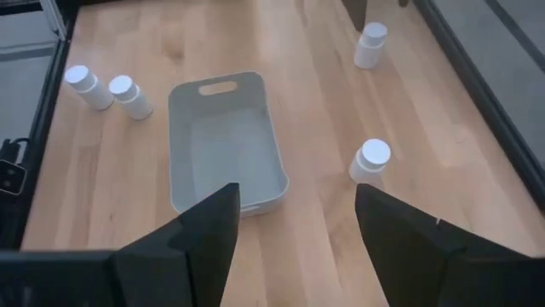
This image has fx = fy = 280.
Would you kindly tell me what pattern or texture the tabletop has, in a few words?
Light wood grain

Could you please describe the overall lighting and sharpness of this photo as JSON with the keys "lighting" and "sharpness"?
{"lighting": "bright and fairly even", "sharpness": "slightly soft"}

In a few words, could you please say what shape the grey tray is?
Rectangular with rounded corners

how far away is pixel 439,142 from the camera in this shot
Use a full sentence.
The distance between the lens and pixel 439,142 is 0.426m.

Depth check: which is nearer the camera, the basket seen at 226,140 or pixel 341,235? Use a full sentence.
The nearer to the camera, of the basket seen at 226,140 and pixel 341,235, is pixel 341,235.

